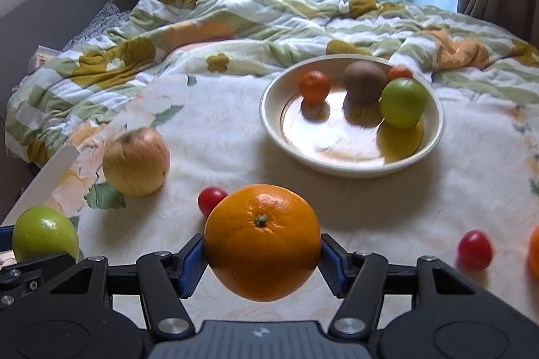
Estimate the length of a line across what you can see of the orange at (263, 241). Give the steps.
Actual size ≈ 4.8 cm
Edge pixels: (215, 274), (312, 209)
Size in the image = √((312 - 215)² + (274 - 209)²) = 117 px
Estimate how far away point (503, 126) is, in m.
0.278
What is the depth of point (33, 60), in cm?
85.0
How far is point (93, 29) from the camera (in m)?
1.089
